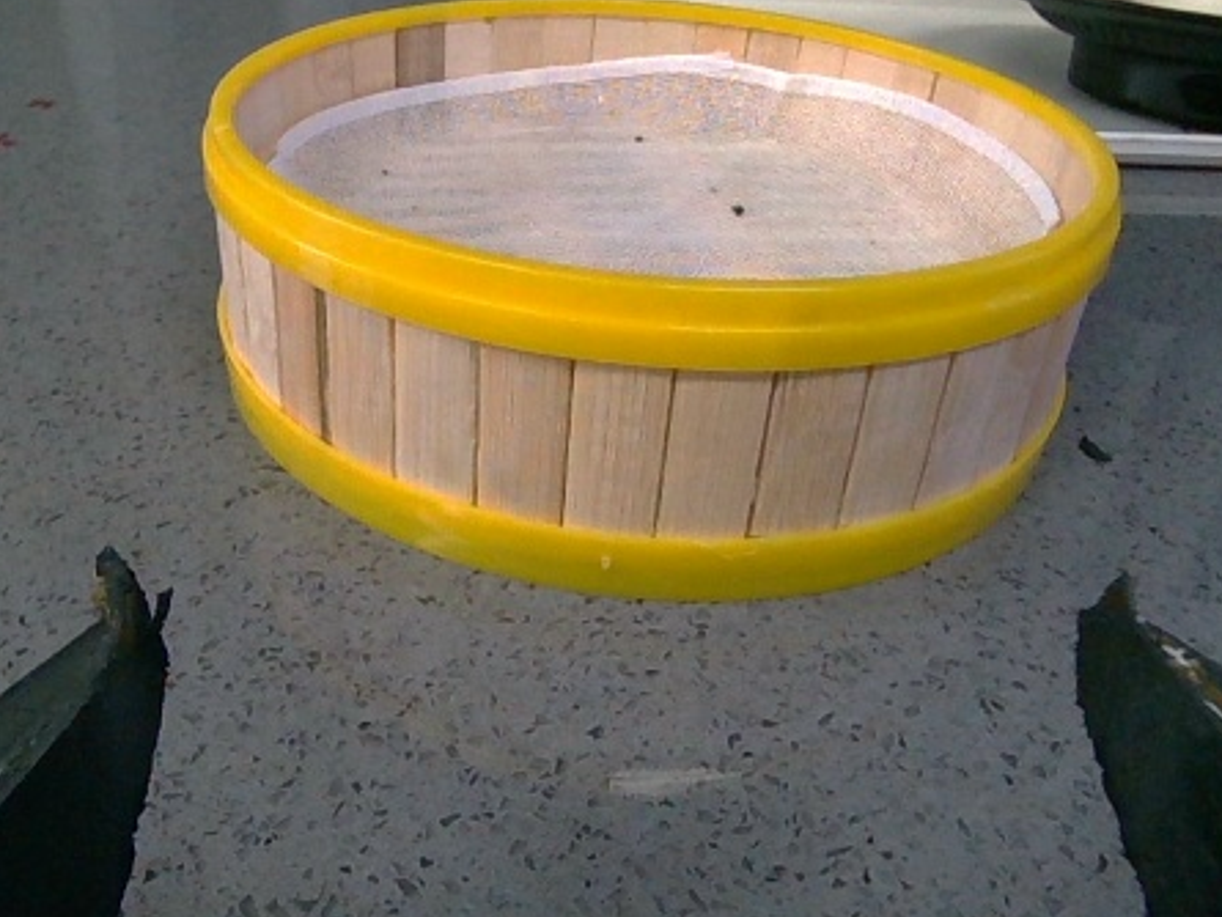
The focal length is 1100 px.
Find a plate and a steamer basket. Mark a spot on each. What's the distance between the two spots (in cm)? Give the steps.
Plate: pixel (1187, 67), depth ≈ 44.5 cm
Steamer basket: pixel (589, 429), depth ≈ 19.4 cm
Gap in the image plane ≈ 30.0 cm
Depth gap = 44.5 - 19.4 = 25.1 cm
Total distance = sqrt(gap in the image plane^2 + depth gap^2) = sqrt(30.0^2 + 25.1^2) = 39.1 cm
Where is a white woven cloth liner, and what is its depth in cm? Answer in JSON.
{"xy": [729, 168], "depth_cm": 33.9}
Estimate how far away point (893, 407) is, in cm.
19.7
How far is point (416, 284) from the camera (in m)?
0.191
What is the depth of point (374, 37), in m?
0.328
